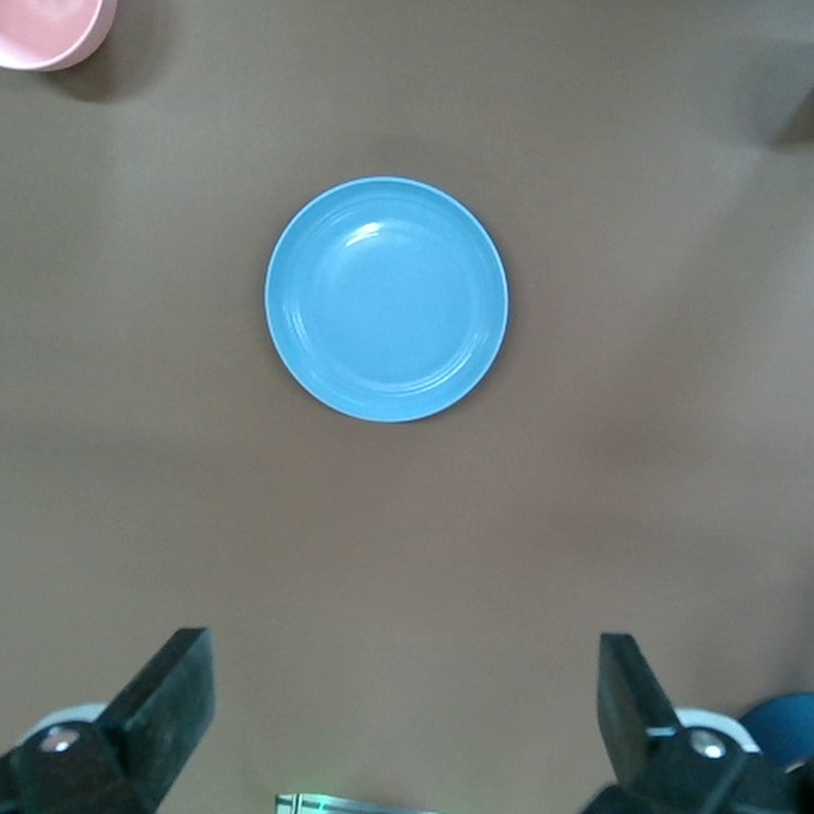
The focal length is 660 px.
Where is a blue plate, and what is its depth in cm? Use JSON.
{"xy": [385, 278], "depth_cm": 54.8}
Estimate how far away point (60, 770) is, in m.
0.097
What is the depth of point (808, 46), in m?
0.503
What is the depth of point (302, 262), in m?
0.540
